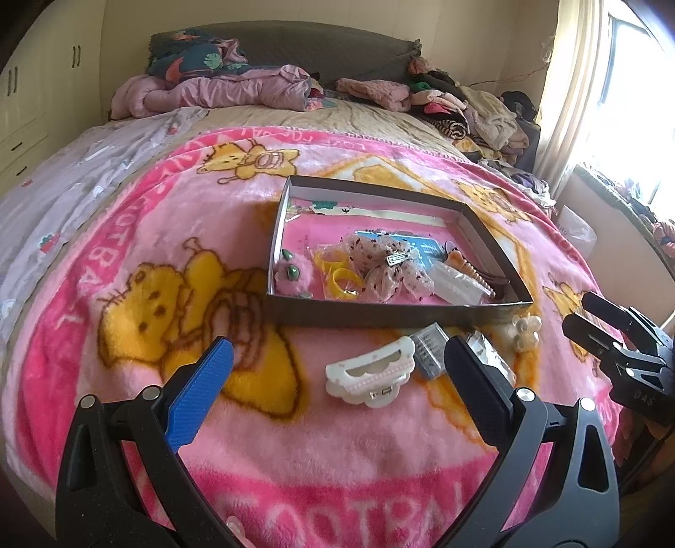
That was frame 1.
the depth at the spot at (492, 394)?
67 mm
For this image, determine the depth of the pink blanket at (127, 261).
240 mm
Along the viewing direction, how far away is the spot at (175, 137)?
614 mm
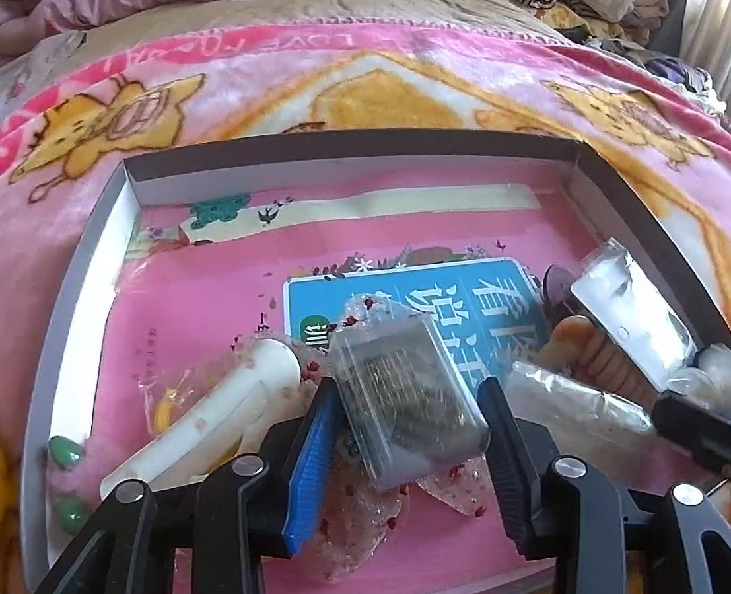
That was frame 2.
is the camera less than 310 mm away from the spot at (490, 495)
yep
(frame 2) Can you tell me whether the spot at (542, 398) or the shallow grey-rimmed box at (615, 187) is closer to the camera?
the spot at (542, 398)
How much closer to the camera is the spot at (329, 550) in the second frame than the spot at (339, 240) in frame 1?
214 mm
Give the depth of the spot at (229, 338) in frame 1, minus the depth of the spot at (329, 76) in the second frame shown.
-161 mm
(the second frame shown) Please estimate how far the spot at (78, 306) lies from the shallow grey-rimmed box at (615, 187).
304 mm
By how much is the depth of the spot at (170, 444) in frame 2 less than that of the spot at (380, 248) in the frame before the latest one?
162 mm
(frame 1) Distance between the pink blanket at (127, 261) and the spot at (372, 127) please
972 mm
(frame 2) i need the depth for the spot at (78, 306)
151 mm
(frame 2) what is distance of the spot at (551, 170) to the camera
247 mm
